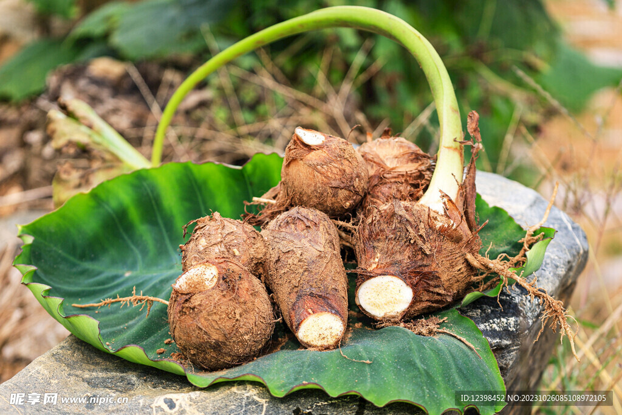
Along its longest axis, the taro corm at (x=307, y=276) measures 9.6 cm.
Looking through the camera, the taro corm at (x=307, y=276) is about 48.1 cm away.
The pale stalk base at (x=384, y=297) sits 49.4 cm from the camera.
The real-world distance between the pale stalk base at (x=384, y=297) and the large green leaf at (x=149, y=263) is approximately 23.4 cm.
